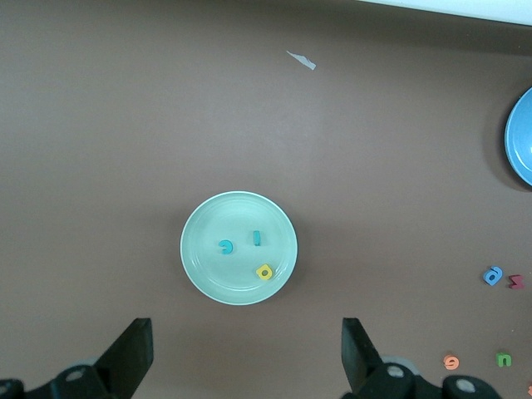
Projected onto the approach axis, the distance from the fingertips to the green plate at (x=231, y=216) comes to fifteen inches.
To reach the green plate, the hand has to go left.
